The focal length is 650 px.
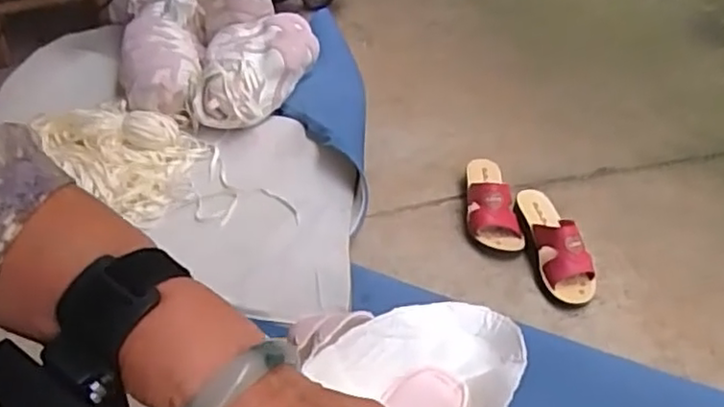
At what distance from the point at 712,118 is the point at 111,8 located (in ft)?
4.283

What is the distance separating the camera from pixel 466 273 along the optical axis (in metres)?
1.061

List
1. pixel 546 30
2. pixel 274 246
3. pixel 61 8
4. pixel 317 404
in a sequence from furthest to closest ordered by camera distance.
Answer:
1. pixel 546 30
2. pixel 61 8
3. pixel 274 246
4. pixel 317 404

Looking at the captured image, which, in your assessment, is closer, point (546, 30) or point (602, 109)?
point (602, 109)

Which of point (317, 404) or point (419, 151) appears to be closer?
point (317, 404)

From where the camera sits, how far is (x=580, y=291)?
3.285 ft

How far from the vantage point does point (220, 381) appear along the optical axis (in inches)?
10.20

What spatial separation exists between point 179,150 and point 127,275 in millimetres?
955

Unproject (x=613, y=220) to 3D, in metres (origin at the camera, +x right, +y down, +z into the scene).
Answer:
(0.447, 0.030, 1.157)

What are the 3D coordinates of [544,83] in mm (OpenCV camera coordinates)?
(430, -283, 1528)

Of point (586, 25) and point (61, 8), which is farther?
point (586, 25)

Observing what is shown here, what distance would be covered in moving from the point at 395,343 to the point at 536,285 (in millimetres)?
513

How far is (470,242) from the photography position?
1.087m

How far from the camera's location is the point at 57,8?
138.4 cm

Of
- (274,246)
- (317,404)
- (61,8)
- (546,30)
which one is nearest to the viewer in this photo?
(317,404)

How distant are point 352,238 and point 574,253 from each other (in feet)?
1.141

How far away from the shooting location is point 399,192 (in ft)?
3.908

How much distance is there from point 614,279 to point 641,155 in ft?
1.177

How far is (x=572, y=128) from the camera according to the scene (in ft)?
4.462

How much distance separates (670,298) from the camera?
102.9 cm

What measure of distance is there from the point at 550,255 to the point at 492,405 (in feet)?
1.757

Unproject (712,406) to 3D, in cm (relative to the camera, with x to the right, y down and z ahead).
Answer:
(43.6, 25.2, 80.8)

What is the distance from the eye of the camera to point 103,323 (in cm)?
27.5
